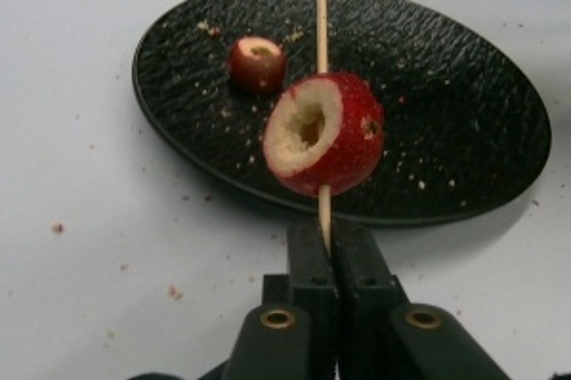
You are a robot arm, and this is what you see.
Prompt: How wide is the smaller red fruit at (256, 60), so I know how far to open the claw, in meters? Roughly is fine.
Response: The smaller red fruit at (256, 60) is approximately 0.03 m in width.

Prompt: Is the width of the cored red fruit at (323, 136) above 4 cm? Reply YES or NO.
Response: NO

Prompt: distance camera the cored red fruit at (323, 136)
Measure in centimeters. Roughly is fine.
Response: In this image, the depth of the cored red fruit at (323, 136) is roughly 9 cm.

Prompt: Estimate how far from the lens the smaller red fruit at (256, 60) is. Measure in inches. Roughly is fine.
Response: The smaller red fruit at (256, 60) is at a depth of 8 in.

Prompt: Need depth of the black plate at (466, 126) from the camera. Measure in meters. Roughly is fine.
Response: The distance between the lens and the black plate at (466, 126) is 0.21 m.

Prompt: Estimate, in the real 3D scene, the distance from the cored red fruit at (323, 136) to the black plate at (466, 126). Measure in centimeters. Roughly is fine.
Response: The distance from the cored red fruit at (323, 136) to the black plate at (466, 126) is 15 cm.

